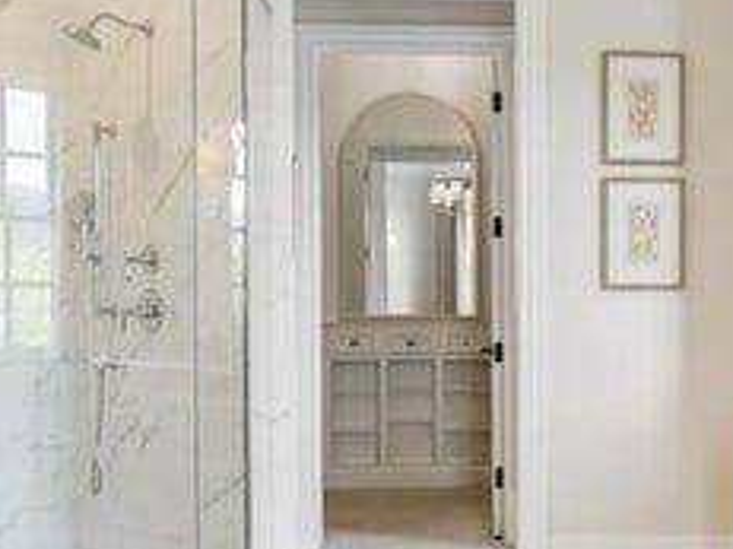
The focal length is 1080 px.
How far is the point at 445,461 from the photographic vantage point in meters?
6.79

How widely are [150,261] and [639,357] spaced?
180 centimetres

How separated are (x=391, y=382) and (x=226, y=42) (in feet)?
11.6

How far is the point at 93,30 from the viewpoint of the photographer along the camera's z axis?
3.97 metres

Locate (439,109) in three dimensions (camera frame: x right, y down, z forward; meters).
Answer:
(0.47, -1.01, 6.78)

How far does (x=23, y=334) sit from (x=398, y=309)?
313 cm

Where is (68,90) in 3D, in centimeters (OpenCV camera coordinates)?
(-101, -64, 408)

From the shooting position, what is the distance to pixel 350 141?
270 inches

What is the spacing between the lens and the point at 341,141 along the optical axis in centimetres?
685

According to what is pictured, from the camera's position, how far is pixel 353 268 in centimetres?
683

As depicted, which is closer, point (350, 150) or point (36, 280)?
point (36, 280)

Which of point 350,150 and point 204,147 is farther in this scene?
point 350,150

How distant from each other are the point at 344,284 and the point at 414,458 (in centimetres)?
117

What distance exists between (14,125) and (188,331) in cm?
98

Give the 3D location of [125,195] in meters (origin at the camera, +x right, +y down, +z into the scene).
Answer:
(-0.80, -0.26, 3.92)

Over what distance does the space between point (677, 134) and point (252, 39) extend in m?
1.60

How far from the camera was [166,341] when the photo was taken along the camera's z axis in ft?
12.4

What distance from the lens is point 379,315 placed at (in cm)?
681

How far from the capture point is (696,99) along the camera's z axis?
404cm

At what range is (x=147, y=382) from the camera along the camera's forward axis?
386 cm

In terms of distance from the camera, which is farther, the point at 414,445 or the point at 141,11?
the point at 414,445
